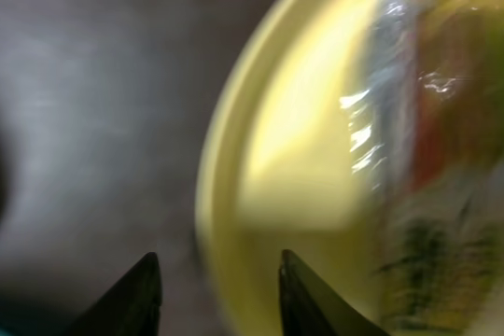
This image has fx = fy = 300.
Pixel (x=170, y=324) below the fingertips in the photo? Yes.
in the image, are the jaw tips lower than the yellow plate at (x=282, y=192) Yes.
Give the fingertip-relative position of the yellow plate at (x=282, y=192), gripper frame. Right by 24 mm / up by 18 mm / forward by 22 mm.
